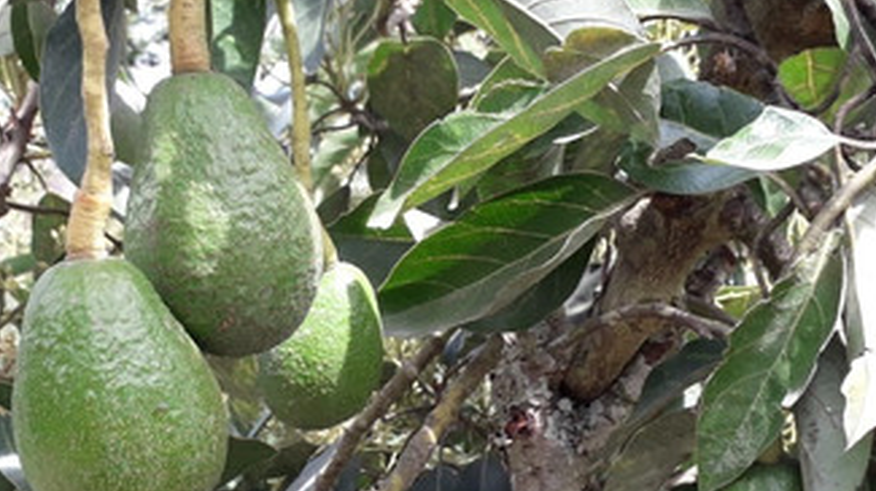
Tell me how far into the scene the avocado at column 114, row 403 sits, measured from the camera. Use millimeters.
Roughly 714 mm.
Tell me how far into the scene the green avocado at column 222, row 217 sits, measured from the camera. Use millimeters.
Roughly 746 mm.
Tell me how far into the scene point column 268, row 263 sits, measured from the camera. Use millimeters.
Roughly 748 mm.
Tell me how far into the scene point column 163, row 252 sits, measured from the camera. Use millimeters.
Roughly 745 mm.
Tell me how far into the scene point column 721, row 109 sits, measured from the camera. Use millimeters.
Roughly 955 mm.
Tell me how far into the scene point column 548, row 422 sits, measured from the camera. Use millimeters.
Roughly 1103 mm.
